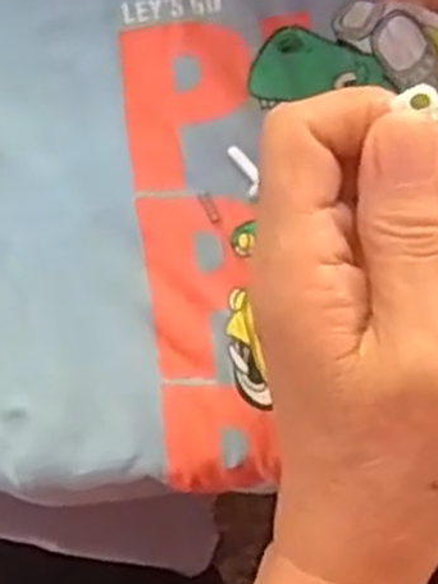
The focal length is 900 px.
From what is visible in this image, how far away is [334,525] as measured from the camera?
0.795ft

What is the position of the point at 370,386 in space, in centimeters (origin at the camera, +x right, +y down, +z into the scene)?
(3.7, 2.3, 22.6)

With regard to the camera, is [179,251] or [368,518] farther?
[179,251]

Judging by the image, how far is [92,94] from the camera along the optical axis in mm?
311

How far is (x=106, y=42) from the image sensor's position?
1.041ft

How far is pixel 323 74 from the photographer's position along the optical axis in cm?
32.0

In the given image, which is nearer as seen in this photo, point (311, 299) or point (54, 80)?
point (311, 299)

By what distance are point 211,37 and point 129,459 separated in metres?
0.149

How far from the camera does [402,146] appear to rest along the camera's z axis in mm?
234

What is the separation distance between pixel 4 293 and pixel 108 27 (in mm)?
103

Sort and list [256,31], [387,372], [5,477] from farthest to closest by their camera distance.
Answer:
[256,31], [5,477], [387,372]

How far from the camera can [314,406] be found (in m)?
0.235

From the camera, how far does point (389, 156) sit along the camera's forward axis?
0.770 ft

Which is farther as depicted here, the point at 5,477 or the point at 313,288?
the point at 5,477

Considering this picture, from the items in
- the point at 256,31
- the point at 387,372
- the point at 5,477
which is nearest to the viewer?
the point at 387,372

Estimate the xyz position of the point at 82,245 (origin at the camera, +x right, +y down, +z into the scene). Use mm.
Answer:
(-46, -16, 301)

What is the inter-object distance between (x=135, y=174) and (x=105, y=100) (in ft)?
0.098

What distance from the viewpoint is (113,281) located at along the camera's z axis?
0.300 meters

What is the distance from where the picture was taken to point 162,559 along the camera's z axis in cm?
38.3

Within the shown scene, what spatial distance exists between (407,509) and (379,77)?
0.156 m

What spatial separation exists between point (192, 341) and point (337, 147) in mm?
89

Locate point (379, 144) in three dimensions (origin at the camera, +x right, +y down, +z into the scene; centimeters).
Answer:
(4.1, -3.8, 23.5)

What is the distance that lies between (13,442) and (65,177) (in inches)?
3.50
